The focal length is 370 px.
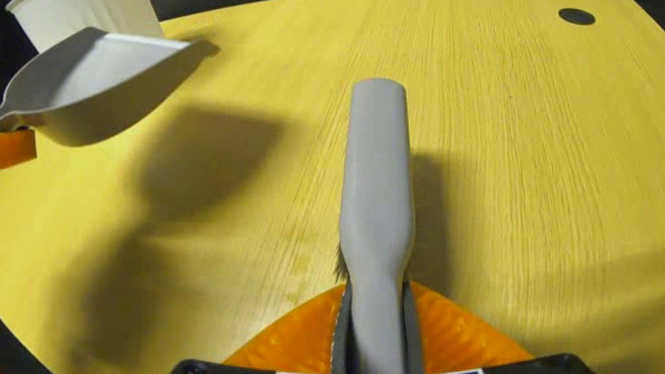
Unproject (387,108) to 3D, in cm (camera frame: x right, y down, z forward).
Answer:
(2.6, -4.1, 16.2)

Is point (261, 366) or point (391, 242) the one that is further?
point (391, 242)

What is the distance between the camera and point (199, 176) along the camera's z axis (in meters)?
0.30

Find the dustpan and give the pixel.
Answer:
[89,84]

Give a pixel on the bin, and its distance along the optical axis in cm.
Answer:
[89, 0], 29.4 cm

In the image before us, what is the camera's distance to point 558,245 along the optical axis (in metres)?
0.19

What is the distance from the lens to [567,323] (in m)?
0.16

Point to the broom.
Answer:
[374,180]

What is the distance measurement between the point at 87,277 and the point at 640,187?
0.45 metres

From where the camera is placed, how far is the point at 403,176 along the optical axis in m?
0.14

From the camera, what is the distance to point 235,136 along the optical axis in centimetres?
31.9

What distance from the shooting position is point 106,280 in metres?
0.25

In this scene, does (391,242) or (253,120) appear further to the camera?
(253,120)

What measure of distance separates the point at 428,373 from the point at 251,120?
0.960 feet

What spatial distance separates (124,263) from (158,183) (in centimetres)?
9.2

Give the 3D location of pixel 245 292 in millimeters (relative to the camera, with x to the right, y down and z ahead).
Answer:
(-57, 79, 221)

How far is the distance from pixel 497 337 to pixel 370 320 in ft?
0.14

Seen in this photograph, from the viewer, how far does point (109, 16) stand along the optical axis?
1.080 ft

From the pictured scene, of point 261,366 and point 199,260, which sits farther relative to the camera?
point 199,260

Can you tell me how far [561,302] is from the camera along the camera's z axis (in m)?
0.17
